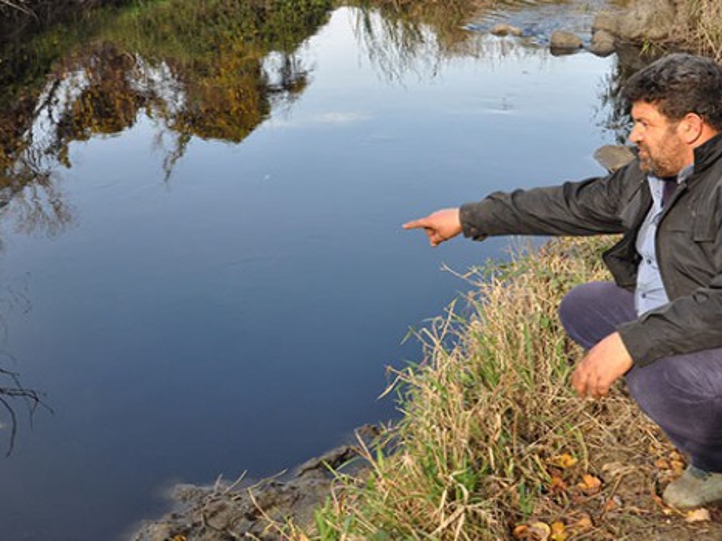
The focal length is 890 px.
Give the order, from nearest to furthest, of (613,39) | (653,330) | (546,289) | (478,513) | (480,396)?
(653,330)
(478,513)
(480,396)
(546,289)
(613,39)

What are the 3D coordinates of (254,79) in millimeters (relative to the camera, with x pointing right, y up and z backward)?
(-1677, 3001, -13893)

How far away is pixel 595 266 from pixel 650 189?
241cm

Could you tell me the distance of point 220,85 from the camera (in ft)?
44.7

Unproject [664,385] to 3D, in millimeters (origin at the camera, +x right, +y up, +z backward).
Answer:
(935, -356, -2752)

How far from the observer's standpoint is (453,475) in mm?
3282

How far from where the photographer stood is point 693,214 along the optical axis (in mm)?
2752

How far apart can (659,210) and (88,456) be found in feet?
11.4

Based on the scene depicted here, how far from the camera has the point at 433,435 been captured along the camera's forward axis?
3.71m

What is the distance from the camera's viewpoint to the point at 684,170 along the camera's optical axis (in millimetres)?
2773

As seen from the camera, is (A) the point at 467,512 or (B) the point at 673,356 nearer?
(B) the point at 673,356

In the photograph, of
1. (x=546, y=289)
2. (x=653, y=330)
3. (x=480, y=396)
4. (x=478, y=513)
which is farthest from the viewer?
(x=546, y=289)

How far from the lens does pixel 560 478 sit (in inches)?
138

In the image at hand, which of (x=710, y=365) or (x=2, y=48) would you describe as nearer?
(x=710, y=365)

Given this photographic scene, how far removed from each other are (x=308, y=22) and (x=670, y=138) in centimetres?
1737

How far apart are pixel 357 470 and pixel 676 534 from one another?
6.26ft

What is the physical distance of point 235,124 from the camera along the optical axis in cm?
1150

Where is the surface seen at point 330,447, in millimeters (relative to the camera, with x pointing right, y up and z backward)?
(-175, -1002, -5013)

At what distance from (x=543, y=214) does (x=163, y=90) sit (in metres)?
10.9

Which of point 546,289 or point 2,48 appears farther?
point 2,48

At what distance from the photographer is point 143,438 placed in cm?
510

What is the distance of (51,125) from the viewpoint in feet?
37.1

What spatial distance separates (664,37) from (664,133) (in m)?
13.0
